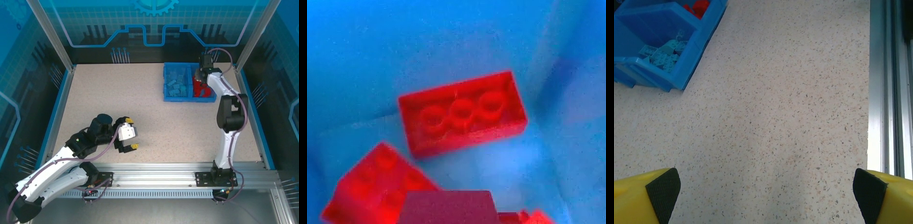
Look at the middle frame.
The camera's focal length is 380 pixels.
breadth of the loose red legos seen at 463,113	3.5 cm
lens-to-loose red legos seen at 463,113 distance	20.4 cm
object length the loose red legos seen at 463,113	6.3 cm
